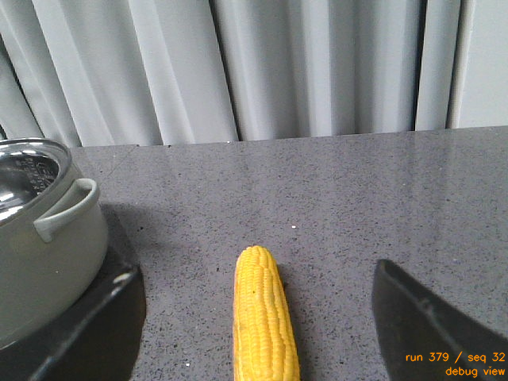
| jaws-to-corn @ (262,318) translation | 0.6 cm to the right, then 14.0 cm down, then 15.4 cm forward |
